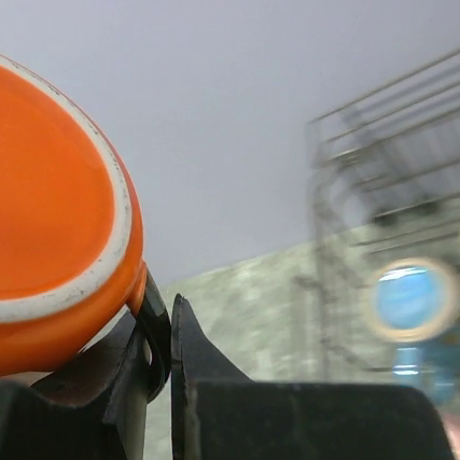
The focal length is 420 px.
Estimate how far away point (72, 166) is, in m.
0.11
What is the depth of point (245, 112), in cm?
47.8
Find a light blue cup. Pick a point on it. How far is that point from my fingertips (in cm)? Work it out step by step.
Where the fingertips would meet: at (161, 308), depth ≈ 14.9 cm
Light blue cup: at (420, 312), depth ≈ 37.0 cm
Ahead = object depth - fingertip depth = 37.0 - 14.9 = 22.1 cm
Right of the fingertips ≈ 22.1 cm
Down from the fingertips ≈ 3.2 cm
Distance = sqrt(ahead^2 + right^2 + down^2) = sqrt(22.1^2 + 22.1^2 + 3.2^2) = 31.4 cm
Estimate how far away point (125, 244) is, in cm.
10.6
